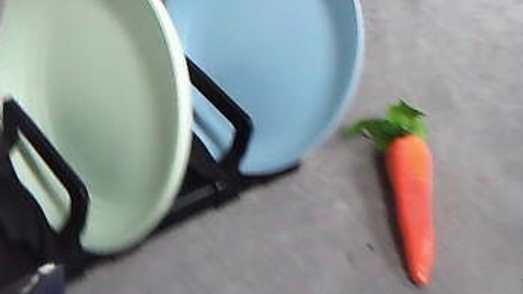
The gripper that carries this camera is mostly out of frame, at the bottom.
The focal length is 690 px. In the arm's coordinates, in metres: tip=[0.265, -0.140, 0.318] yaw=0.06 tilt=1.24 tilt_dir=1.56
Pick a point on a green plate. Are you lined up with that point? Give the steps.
Green plate: at (91, 61)
Going straight down, the gripper lands: below the picture
Error right in the picture ≈ -0.111 m
Error up in the picture ≈ 0.322 m
Picture right, in the arm's axes = (cos(yaw), sin(yaw)) = (cos(0.06), sin(0.06)) = (0.998, 0.060)
Picture up, in the arm's axes = (-sin(yaw), cos(yaw)) = (-0.060, 0.998)
Move = error right * picture right + error up * picture up = -0.111 * (0.998, 0.060) + 0.322 * (-0.060, 0.998) = (-0.130, 0.315) m
New position = tip + move = (0.265, -0.140) + (-0.130, 0.315) = (0.135, 0.175) m
Distance to move = sqrt((-0.130)^2 + 0.315^2) = 0.341 m
Lined up (within 0.02 m)? 0.341 >= 0.02, so no
